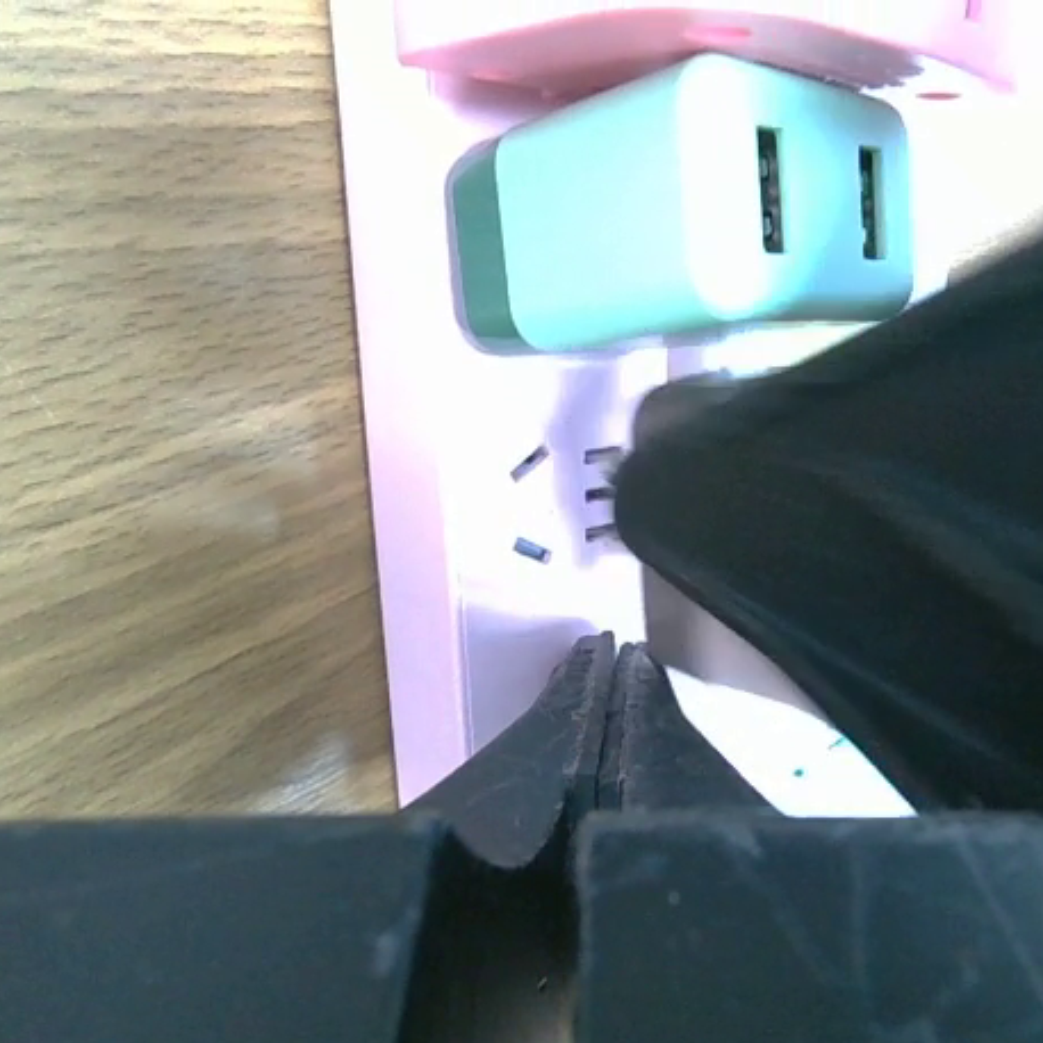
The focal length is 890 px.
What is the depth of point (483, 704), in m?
0.145
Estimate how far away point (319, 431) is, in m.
0.137
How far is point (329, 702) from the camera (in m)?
0.148
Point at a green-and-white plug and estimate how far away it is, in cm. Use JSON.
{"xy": [691, 206], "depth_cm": 9.1}
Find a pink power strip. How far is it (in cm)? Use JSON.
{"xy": [404, 456], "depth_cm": 13.4}
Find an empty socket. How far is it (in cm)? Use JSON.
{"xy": [563, 490], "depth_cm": 14.2}
